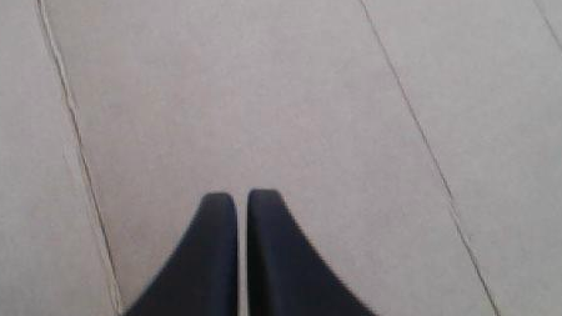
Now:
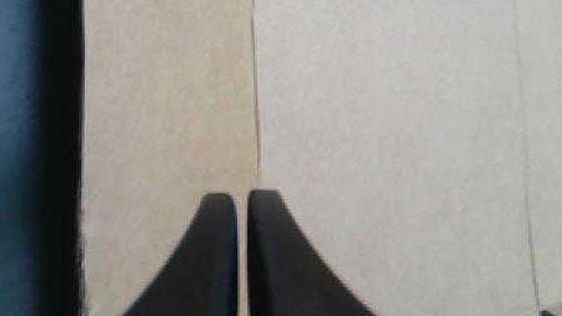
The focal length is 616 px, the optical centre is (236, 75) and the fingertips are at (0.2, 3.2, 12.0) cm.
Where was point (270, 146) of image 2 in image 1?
[123, 257]
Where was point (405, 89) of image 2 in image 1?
[263, 163]
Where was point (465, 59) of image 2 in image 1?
[329, 114]
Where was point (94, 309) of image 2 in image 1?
out of view
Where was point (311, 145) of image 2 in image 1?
[167, 244]
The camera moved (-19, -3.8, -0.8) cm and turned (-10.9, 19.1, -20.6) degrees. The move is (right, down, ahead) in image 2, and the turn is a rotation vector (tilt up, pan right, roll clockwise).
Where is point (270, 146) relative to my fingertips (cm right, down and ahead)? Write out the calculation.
In image 1: (123, 257)
Lens distortion: small
Without the rotation = (123, 257) rotated by (10.9, -19.1, 20.6) degrees = (-145, 57)
Parallax in x = -145 − 270 = -415 px
Pixels from centre = -145 − 236 = -381 px
Depth = (focal length × move right − pixels from centre × move ahead) ÷ parallax = (616 × (-19) − (-381) × (-0.8)) ÷ (-415) = (-11704 − 304.8) ÷ (-415) = -12008.8 ÷ (-415) = 28.9 cm
Right of the camera = (x − centre x) × depth ÷ focal length = (270 − 236) × 28.9 ÷ 616 = 1.6 cm
Down from the camera = (y − centre y) × depth ÷ focal length = (146 − 75) × 28.9 ÷ 616 = 3.3 cm
Offset = (right, down, depth) − fingertips = (1.6, 3.3, 28.9) − (0.2, 3.2, 12.0) = (1.4, 0.1, 16.9) cm
If I closed now, would that point be between the fingertips? no
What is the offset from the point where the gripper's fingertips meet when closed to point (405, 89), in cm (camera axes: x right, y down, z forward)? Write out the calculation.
In image 1: (263, 163)
Lens distortion: small
Without the rotation = (263, 163) rotated by (10.9, -19.1, 20.6) degrees = (44, 14)
Parallax in x = 44 − 405 = -361 px
Pixels from centre = 44 − 236 = -192 px
Depth = (focal length × move right − pixels from centre × move ahead) ÷ parallax = (616 × (-19) − (-192) × (-0.8)) ÷ (-361) = (-11704 − 153.6) ÷ (-361) = -11857.6 ÷ (-361) = 32.8 cm
Right of the camera = (x − centre x) × depth ÷ focal length = (405 − 236) × 32.8 ÷ 616 = 9.0 cm
Down from the camera = (y − centre y) × depth ÷ focal length = (89 − 75) × 32.8 ÷ 616 = 0.7 cm
Offset = (right, down, depth) − fingertips = (9.0, 0.7, 32.8) − (0.2, 3.2, 12.0) = (8.8, -2.5, 20.8) cm
If I closed now, would that point be between the fingertips? no
